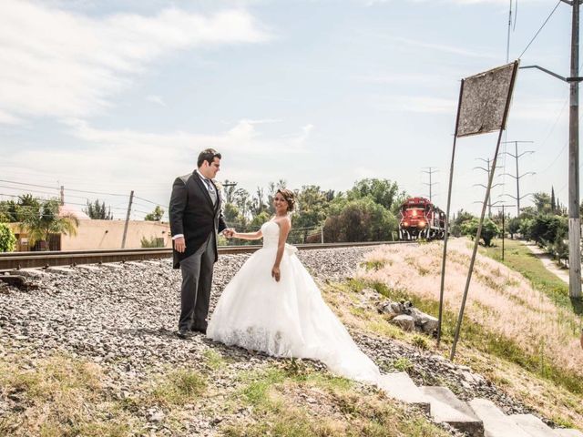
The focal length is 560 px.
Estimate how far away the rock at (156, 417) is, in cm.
404.7
